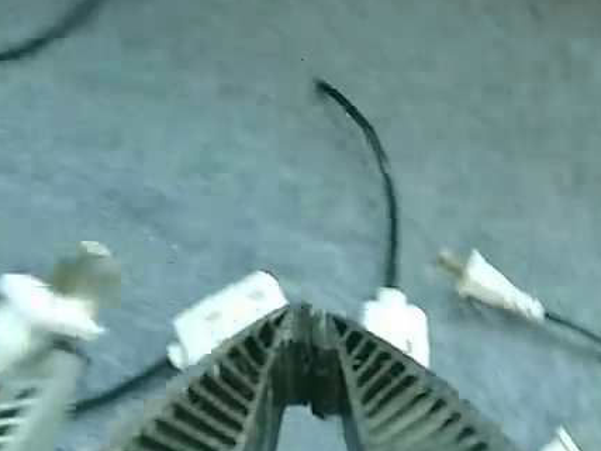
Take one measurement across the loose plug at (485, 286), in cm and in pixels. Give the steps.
Actual span ≈ 5.0 cm
Edges: (442, 251), (524, 318)
Span in pixels = sqrt((524 - 442)^2 + (318 - 251)^2) = 106 px
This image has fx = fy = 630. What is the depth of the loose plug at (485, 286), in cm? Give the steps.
Distance = focal length * actual span / span in pixels = 630 * 5.0 / 106 = 29.7 cm
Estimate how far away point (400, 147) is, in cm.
33.2
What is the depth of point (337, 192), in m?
0.322
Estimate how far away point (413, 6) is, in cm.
35.9
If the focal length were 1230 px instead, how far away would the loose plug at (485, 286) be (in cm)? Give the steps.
Distance = focal length * actual span / span in pixels = 1230 * 5.0 / 106 = 58.0 cm
